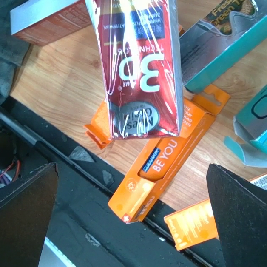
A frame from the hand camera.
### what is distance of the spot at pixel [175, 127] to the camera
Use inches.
8.2 in.

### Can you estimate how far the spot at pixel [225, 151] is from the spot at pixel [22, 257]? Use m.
0.246 m.

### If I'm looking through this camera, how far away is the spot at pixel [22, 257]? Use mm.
105 mm.

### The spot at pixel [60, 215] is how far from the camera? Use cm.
40.9 cm.

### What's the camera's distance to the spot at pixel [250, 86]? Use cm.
29.3 cm.

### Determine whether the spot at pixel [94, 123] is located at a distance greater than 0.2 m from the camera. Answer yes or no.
Yes.

